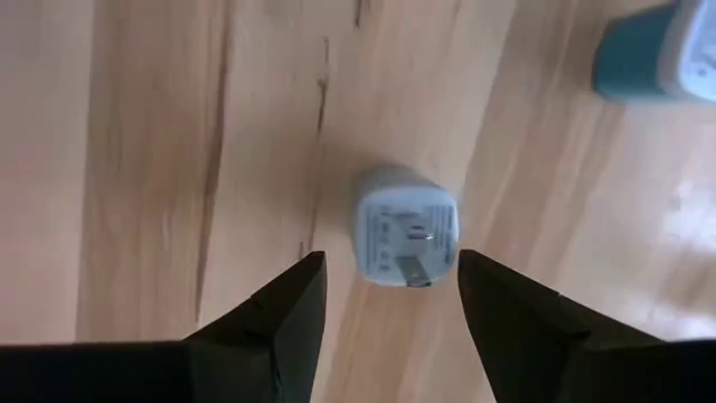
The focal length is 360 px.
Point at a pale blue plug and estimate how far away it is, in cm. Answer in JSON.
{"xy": [407, 227], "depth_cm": 10.6}
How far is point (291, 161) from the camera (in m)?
0.133
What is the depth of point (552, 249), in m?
0.150
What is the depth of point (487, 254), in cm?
14.8
